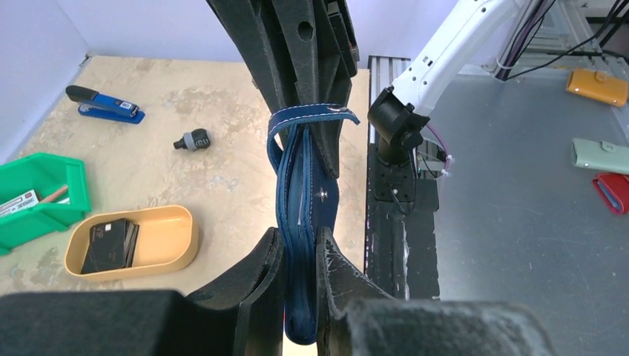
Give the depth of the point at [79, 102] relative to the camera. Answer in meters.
Approx. 0.715 meters.
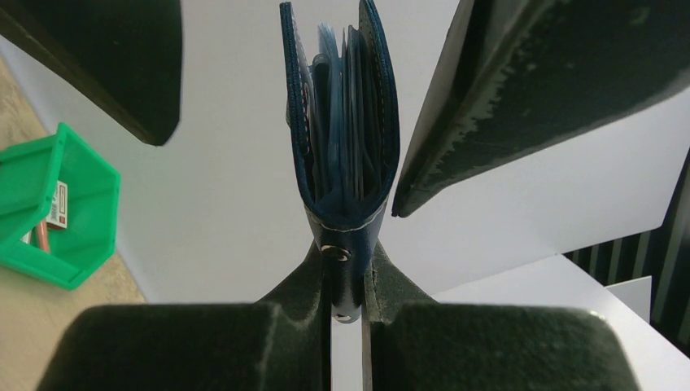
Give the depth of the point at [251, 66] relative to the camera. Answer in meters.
Approx. 0.577 meters.
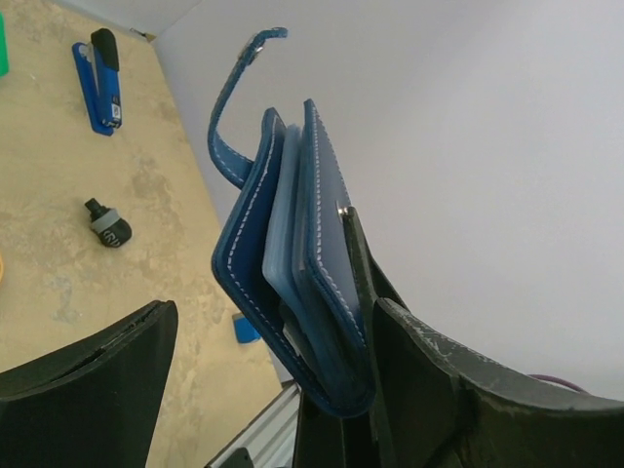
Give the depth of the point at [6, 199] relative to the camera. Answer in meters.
Approx. 0.441 meters.
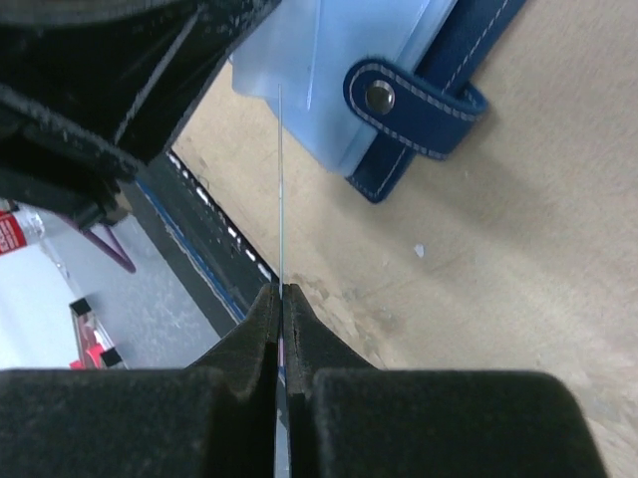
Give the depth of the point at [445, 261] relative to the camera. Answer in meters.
Approx. 0.177 meters.
